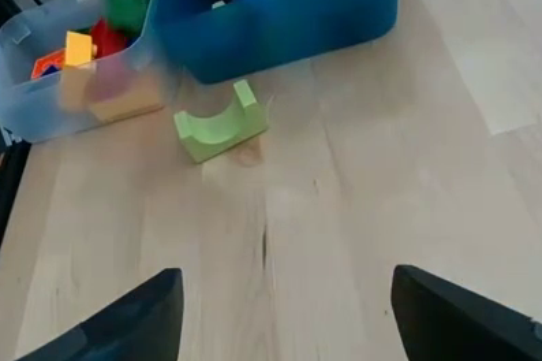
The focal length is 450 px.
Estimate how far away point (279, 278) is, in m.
0.262
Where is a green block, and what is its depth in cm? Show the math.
Pixel: (219, 125)
Edge pixels: (180, 143), (257, 103)
Span in the image = √((257 − 180)² + (143 − 103)²) = 87 px
Real span ≈ 6.0 cm
Distance = focal length × real span / span in the image = 450 × 6.0 / 87 = 31.0 cm
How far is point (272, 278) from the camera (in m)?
0.263
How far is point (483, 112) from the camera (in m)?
0.271
